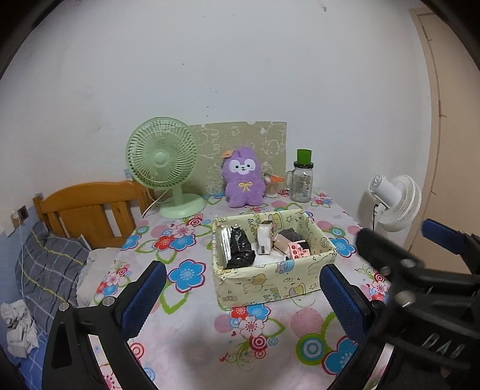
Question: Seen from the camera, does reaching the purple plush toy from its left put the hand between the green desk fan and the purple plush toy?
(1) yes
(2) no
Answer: (1)

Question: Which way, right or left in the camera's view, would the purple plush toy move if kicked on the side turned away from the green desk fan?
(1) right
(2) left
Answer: (2)

